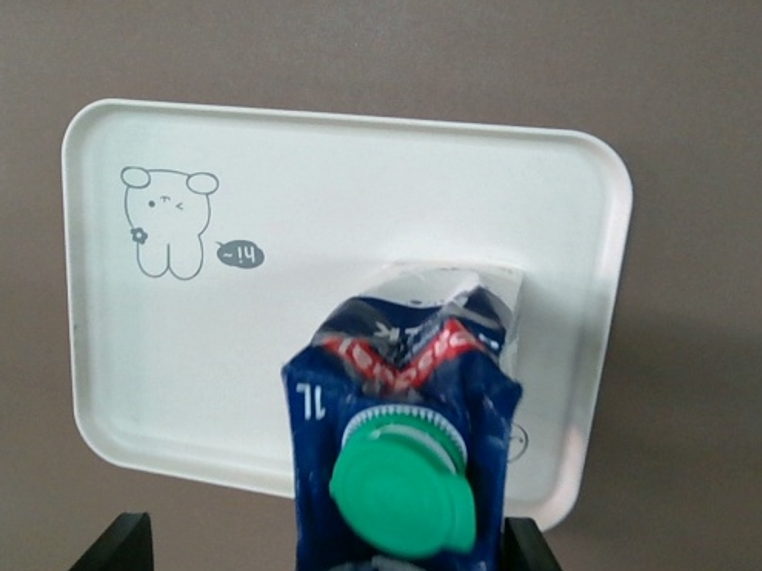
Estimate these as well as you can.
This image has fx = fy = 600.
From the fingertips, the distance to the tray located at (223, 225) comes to 22.2 centimeters.
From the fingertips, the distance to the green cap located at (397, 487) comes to 4.2 centimeters.
